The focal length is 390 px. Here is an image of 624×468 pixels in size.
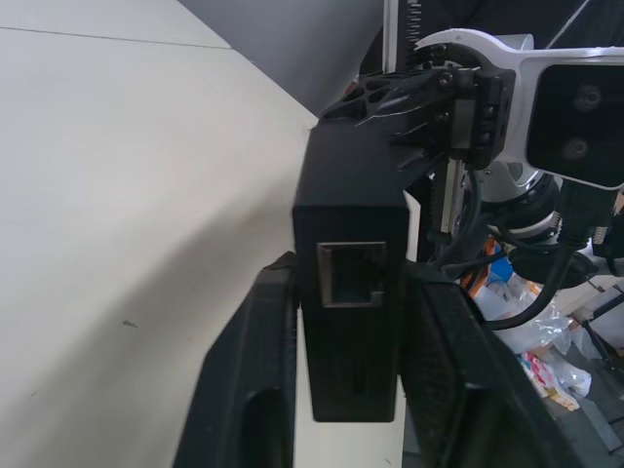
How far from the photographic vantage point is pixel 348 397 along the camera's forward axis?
0.292 ft

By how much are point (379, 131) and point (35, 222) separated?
17.5 centimetres

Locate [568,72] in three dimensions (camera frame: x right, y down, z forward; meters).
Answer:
(0.092, -0.058, 0.135)

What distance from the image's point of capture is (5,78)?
238 mm

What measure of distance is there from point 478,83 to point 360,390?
11.4cm

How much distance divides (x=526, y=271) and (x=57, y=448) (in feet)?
1.124

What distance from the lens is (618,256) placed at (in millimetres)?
314

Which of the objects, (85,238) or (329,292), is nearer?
(329,292)

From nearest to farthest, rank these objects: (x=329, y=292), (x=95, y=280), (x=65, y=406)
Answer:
1. (x=329, y=292)
2. (x=65, y=406)
3. (x=95, y=280)

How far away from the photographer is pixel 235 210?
11.41 inches

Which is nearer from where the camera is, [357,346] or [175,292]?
[357,346]

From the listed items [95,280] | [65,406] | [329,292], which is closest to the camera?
[329,292]

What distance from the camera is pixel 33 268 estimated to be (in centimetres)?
16.8

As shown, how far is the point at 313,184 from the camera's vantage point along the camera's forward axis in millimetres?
75

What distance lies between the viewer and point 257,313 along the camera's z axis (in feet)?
0.236

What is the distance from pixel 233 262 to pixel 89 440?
12.9 cm

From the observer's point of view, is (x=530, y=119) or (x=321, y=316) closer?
(x=321, y=316)

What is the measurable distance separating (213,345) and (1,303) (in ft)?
0.444

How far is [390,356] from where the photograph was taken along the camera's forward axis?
0.264 ft

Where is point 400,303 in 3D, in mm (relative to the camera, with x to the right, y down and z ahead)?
(17, 13, 75)

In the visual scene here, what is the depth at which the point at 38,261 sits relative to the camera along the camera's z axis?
0.171 metres

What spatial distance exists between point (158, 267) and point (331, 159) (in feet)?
0.519

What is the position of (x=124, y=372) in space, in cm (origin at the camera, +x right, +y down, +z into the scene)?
(-8.0, 5.8, 16.1)
